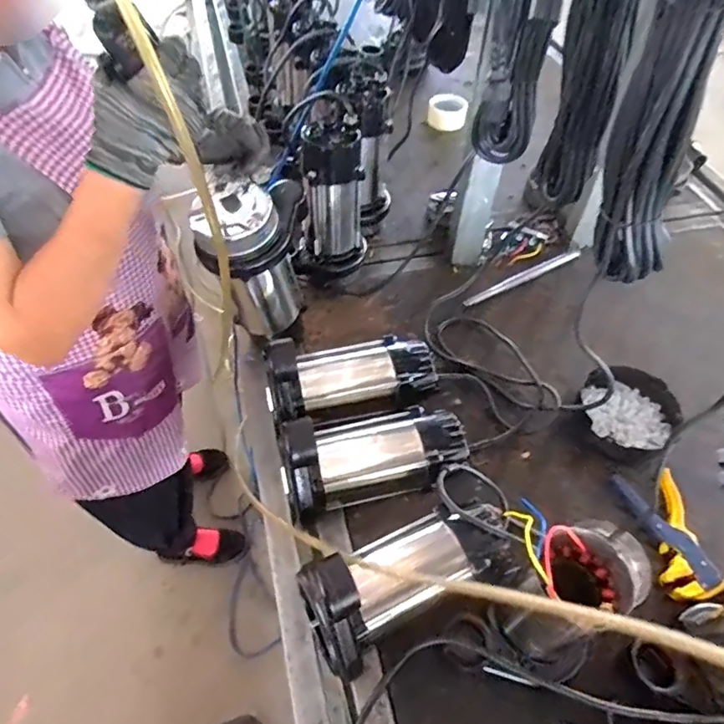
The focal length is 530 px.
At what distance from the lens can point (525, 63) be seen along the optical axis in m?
0.57

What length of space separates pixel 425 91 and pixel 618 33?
1074mm

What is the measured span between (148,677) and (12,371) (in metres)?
0.90

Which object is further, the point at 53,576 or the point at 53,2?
the point at 53,576

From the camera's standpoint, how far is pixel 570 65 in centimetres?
48.5

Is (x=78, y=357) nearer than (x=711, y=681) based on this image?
No

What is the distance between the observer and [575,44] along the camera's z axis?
471 mm

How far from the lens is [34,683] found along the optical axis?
1.23 meters

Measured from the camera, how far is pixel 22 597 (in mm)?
1339

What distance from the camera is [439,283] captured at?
39.88 inches

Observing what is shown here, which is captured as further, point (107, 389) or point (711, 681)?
point (107, 389)

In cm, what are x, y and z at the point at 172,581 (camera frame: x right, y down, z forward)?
(-47.9, 55.5, 134.8)

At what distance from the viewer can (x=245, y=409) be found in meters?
1.18

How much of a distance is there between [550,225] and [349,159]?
498mm

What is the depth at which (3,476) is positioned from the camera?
1765 millimetres

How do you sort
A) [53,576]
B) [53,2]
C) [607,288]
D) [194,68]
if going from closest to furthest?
[194,68] < [53,2] < [607,288] < [53,576]

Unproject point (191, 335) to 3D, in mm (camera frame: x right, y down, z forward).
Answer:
(-337, -52, 1049)

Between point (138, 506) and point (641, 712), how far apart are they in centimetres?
98.9

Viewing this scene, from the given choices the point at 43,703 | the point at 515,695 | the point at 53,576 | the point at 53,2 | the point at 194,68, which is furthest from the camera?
the point at 53,576

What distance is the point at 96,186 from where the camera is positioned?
0.50 m

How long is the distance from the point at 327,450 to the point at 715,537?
52.1 cm

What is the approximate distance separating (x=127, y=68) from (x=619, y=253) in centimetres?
47.9

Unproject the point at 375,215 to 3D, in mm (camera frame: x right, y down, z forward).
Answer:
(26, -273, 991)
